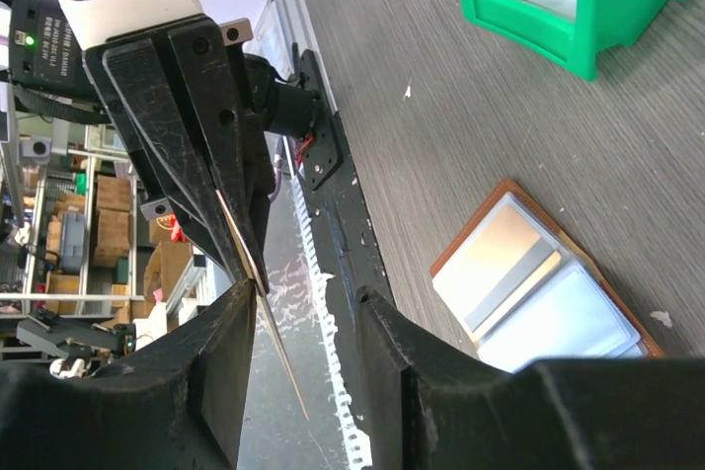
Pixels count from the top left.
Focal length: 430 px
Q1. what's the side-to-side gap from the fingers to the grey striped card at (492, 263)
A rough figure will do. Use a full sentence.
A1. Centering the tool tip on the grey striped card at (492, 263) calls for a sideways translation of 0.13 metres to the right.

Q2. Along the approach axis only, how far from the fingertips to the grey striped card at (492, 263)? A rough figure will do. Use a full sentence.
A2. In the pointing direction, the distance still to close between the jaws and the grey striped card at (492, 263) is 0.10 metres.

